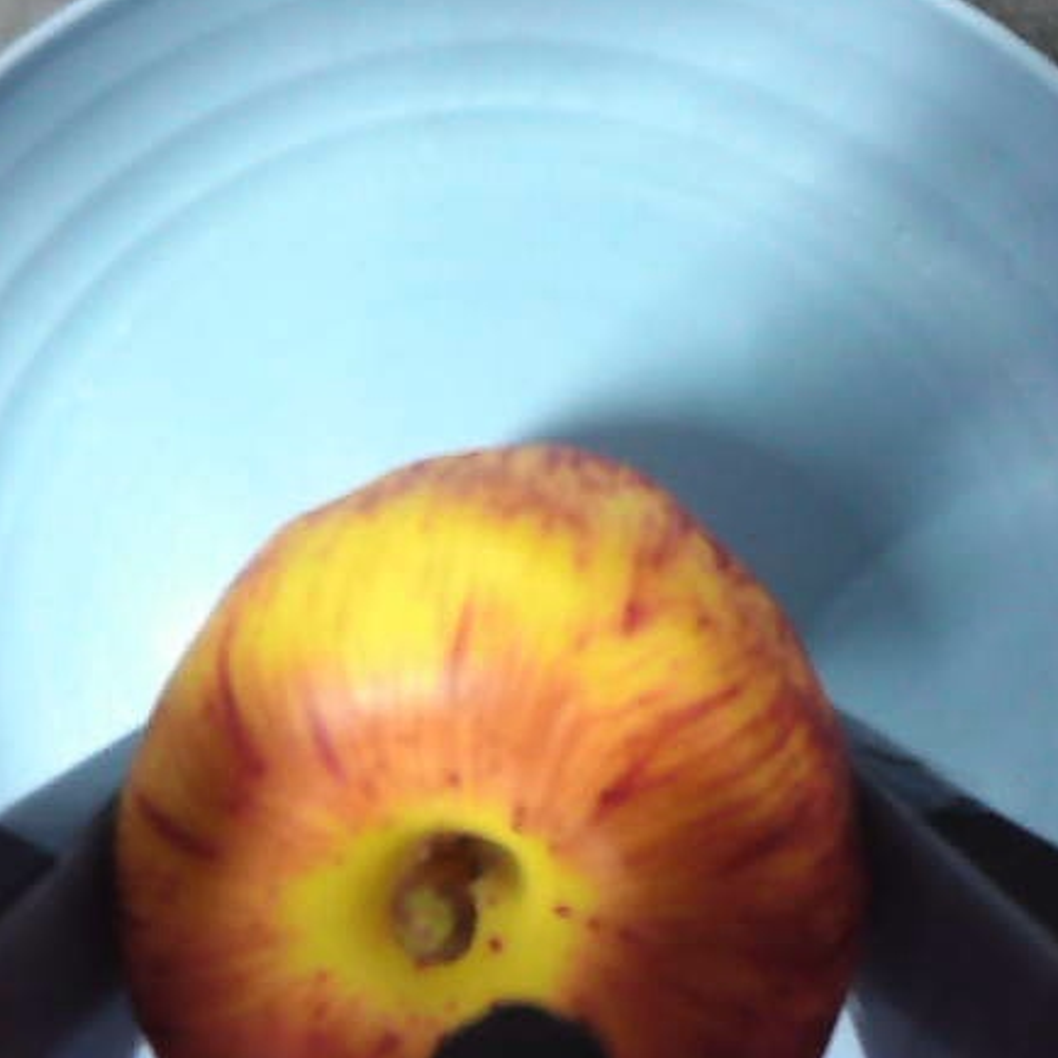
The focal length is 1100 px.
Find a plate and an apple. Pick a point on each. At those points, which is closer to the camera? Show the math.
Plate: at (432, 225), depth ≈ 14.9 cm
Apple: at (483, 783), depth ≈ 8.1 cm
Depths: 8.1 < 14.9
Answer: apple
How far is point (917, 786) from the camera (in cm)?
10.8
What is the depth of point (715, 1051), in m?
0.081
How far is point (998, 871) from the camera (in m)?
0.091
